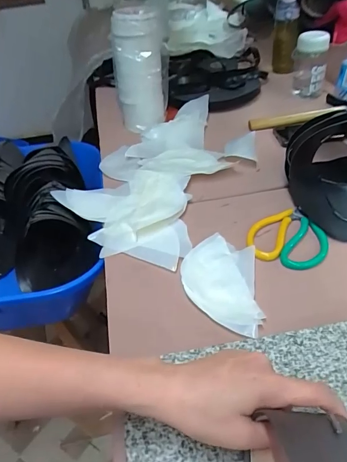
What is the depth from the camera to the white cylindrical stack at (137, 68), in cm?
74.2
